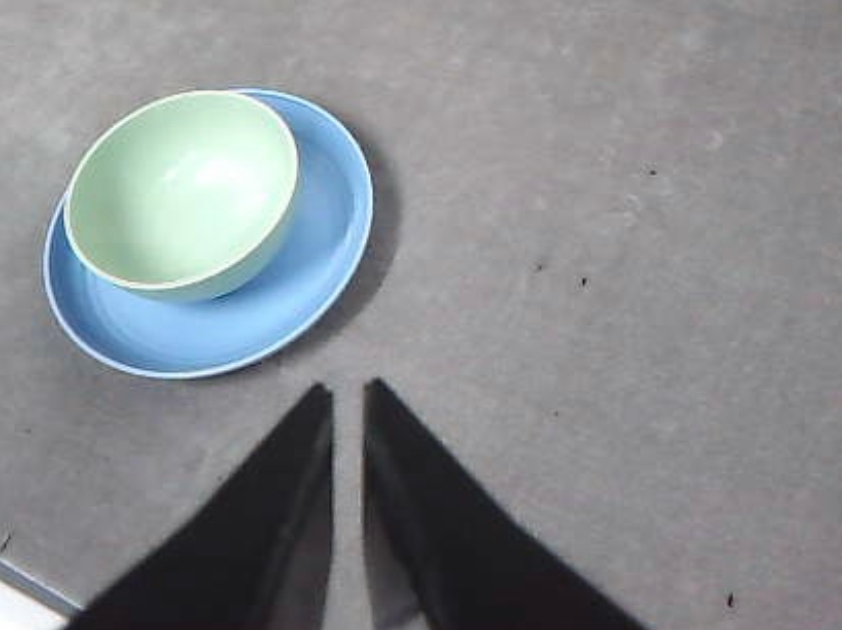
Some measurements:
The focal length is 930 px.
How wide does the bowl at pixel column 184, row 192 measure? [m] 0.130m.
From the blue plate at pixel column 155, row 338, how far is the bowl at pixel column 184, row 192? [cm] 9.3cm.
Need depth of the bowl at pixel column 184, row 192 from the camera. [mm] 568mm.
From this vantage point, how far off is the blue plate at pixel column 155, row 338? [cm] 52.7cm.
